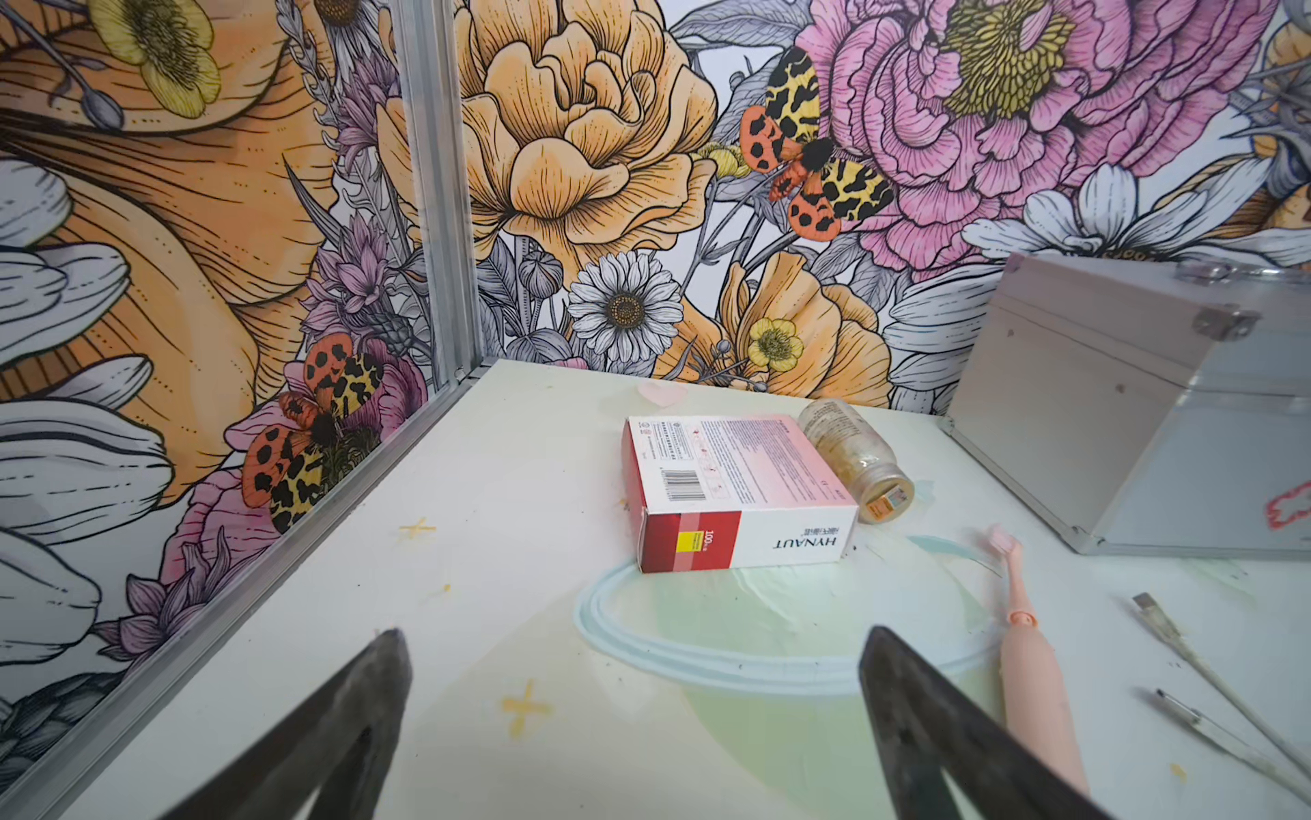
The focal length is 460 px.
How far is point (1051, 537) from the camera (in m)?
0.331
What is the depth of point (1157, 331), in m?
0.274
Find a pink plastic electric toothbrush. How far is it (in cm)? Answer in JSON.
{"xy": [1040, 721], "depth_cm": 20.0}
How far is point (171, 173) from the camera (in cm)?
23.6
